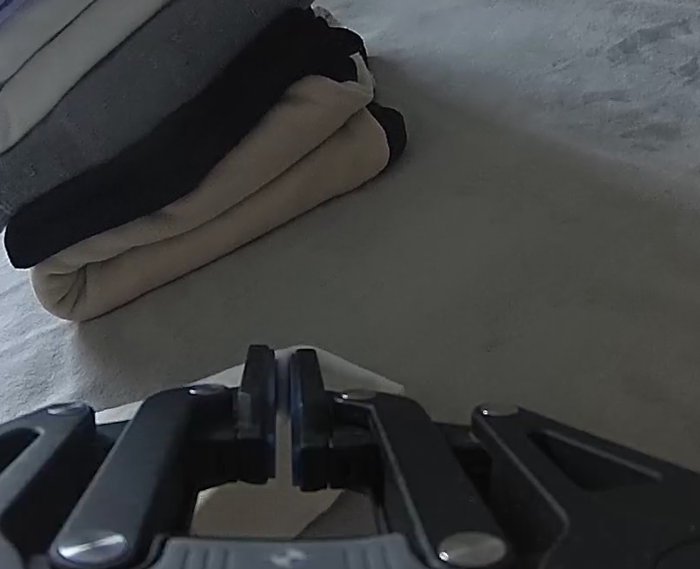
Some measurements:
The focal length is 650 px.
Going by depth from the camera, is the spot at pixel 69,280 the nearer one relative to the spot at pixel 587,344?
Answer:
No
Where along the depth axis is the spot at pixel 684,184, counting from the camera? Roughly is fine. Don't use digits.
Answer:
Two hundred twenty-two millimetres
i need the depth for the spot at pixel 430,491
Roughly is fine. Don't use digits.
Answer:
Seventy-four millimetres
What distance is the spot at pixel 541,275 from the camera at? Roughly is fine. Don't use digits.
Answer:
Two hundred twenty-four millimetres
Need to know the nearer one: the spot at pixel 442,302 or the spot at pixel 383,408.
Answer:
The spot at pixel 383,408
